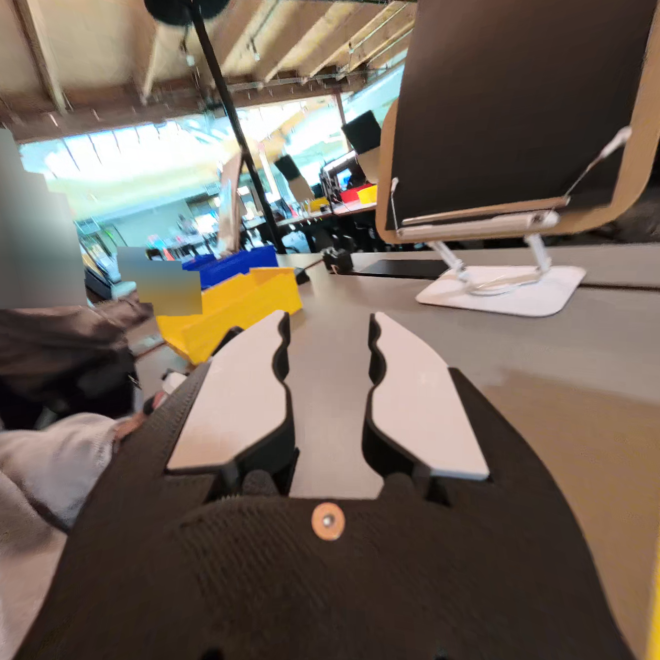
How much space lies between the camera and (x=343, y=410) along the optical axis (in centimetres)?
34.8

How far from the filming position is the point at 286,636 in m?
0.038

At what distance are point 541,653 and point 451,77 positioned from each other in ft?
1.805

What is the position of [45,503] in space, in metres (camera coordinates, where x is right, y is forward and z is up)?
(-0.318, 0.309, -0.194)

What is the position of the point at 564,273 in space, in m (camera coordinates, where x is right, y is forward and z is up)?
(0.388, 0.458, 0.094)

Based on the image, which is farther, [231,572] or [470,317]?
[470,317]

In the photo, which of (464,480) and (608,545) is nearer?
(464,480)

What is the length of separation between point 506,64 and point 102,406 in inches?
54.92

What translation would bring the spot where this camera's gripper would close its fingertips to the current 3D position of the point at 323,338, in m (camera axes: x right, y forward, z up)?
(-0.012, 0.380, -0.024)

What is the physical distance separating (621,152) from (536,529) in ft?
1.273

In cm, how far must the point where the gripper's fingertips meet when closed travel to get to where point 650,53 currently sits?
39.2

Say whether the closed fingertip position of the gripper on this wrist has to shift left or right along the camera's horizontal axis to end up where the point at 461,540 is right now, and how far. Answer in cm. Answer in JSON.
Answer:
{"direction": "right", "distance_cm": 2.3}

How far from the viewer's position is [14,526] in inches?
10.83

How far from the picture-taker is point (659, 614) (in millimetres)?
145

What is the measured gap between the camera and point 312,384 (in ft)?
1.364

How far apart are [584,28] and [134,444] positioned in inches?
19.78

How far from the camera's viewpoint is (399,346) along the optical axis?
10.4cm

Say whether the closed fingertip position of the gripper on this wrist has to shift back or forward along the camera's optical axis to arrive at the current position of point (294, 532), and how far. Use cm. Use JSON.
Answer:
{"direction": "back", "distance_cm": 9.7}

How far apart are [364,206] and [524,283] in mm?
1976

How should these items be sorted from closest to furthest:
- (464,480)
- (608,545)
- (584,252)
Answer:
(464,480) < (608,545) < (584,252)

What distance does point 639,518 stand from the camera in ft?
0.590

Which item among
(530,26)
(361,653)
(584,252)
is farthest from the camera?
(584,252)

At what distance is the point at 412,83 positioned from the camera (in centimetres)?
43.8

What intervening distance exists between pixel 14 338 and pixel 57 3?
4.412 m

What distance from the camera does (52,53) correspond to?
11.635 ft

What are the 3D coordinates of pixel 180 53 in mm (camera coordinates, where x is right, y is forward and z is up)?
(-2374, 4411, 4400)

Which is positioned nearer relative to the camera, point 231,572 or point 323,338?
point 231,572
